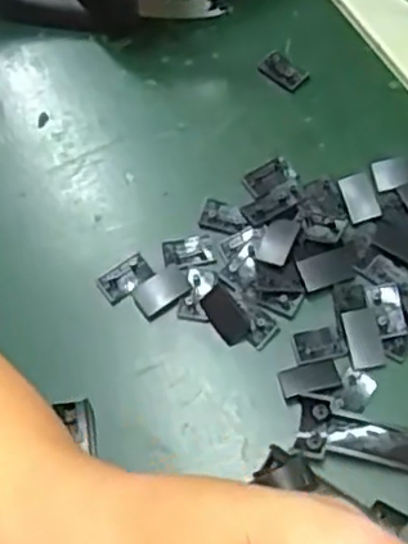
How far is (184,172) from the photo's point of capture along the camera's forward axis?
0.411 m

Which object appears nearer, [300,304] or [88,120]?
[300,304]

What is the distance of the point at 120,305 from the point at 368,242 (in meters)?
0.122

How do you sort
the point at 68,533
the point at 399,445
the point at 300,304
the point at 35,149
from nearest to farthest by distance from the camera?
the point at 68,533, the point at 399,445, the point at 300,304, the point at 35,149

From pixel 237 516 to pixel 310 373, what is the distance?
0.554ft

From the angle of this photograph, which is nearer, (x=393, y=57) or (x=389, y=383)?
(x=389, y=383)

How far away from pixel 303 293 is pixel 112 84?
0.165 m

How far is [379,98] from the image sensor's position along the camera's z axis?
420 mm

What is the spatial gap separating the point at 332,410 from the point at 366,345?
0.037 m

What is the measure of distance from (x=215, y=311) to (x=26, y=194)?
11.9 centimetres

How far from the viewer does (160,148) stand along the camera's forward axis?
1.383 ft

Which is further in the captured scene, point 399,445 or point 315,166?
point 315,166

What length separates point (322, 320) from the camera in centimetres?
37.3

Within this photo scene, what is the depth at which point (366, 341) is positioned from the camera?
1.190ft

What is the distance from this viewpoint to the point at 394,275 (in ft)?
1.235

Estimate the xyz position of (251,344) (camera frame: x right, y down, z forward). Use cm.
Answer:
(2.2, 3.3, 37.2)

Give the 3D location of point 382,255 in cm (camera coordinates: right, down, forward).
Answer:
(8.4, -0.8, 37.9)

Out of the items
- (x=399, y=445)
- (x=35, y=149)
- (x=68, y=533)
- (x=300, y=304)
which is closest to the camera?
(x=68, y=533)

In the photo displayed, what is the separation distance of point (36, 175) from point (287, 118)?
0.135 m

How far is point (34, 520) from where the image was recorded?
0.214 meters

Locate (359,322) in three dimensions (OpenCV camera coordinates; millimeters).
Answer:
(70, 22, 364)

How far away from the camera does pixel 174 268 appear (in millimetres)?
387

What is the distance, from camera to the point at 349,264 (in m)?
0.377
